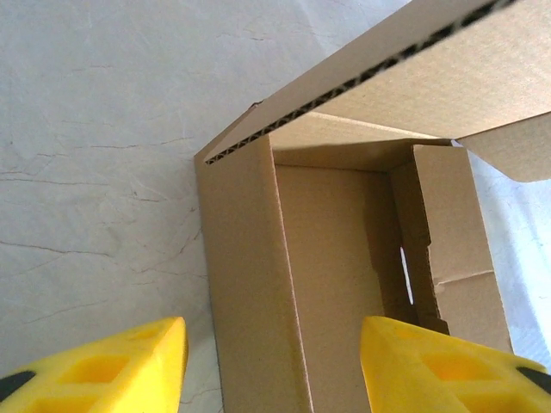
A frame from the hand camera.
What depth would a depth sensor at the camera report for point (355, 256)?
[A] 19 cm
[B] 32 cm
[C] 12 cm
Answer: A
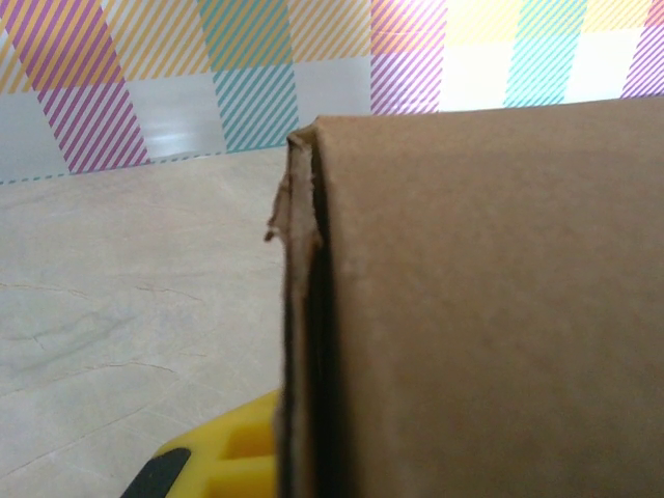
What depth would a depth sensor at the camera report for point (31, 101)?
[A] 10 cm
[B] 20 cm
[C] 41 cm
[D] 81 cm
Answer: C
